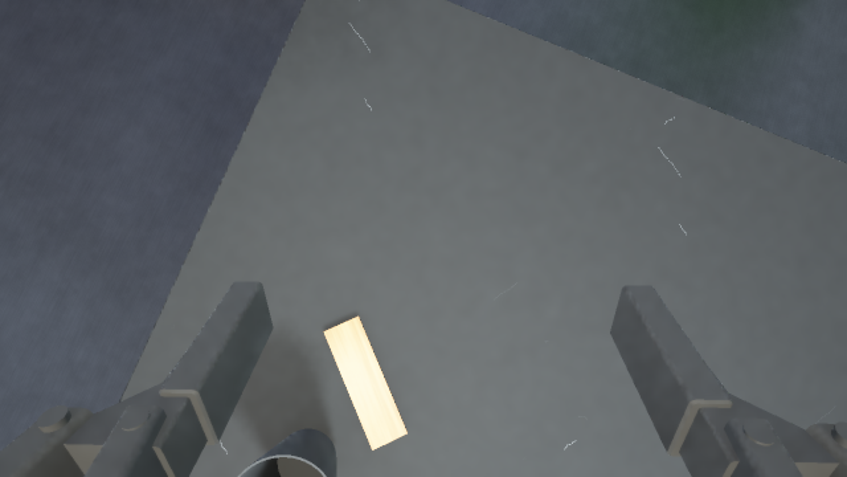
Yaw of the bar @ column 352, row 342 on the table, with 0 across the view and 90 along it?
66 deg
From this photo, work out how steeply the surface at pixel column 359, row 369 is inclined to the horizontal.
0 deg
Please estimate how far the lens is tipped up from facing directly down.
8 deg
